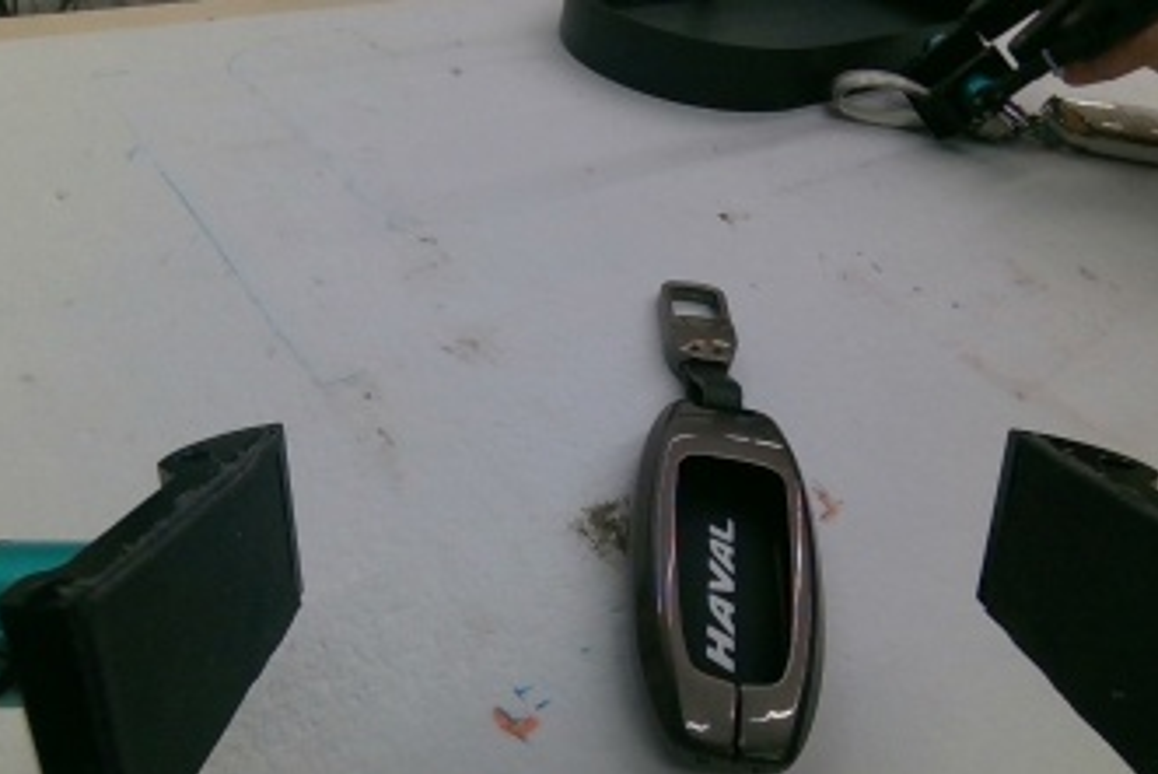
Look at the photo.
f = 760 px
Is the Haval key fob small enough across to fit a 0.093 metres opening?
Yes
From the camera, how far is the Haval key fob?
0.178 metres
